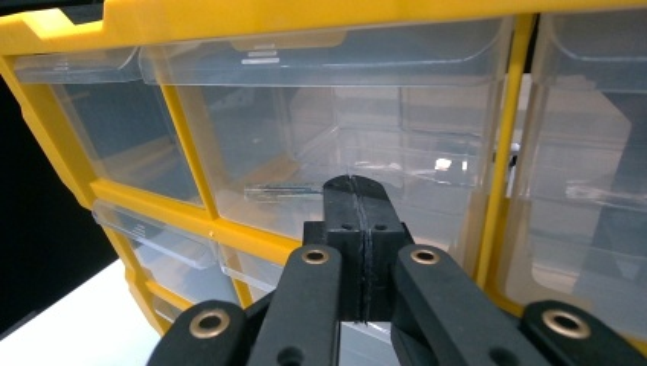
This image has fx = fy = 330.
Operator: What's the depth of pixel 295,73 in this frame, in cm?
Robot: 9.2
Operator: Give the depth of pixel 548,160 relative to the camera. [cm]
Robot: 7.8
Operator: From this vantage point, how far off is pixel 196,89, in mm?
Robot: 131
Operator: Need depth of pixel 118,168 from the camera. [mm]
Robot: 205
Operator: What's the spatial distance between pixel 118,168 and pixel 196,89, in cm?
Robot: 11.1
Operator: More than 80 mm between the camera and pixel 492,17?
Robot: no
